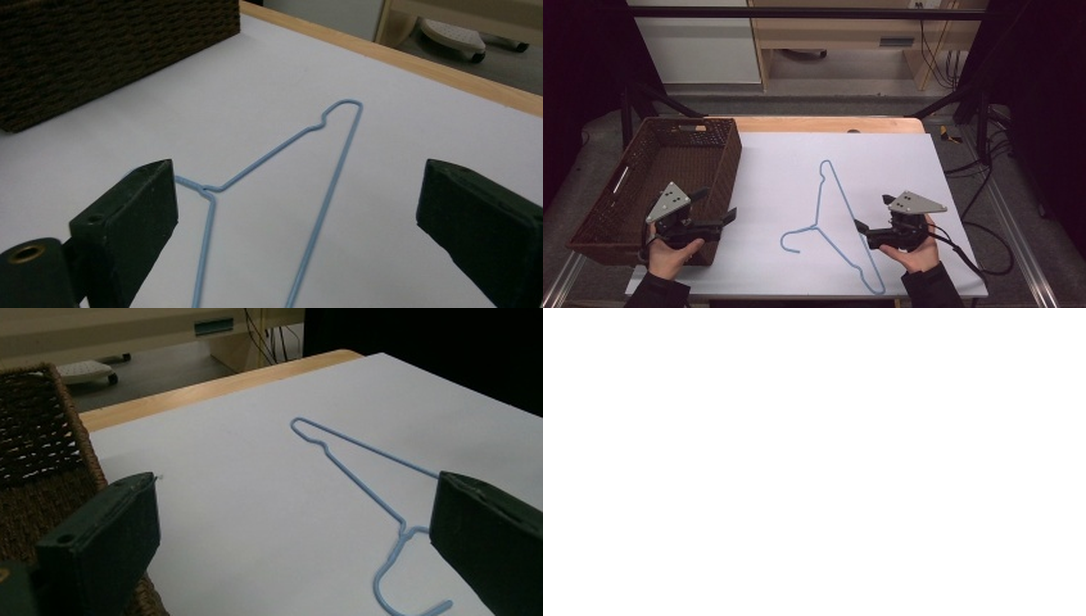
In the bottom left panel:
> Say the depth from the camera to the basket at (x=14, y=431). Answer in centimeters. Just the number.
29.6
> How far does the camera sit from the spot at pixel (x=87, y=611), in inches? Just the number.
2.3
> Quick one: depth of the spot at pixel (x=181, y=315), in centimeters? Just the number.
143.9
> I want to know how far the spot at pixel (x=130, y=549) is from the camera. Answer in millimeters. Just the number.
76
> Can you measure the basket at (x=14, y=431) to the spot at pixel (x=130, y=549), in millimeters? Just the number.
312
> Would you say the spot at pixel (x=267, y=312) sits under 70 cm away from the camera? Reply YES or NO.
NO
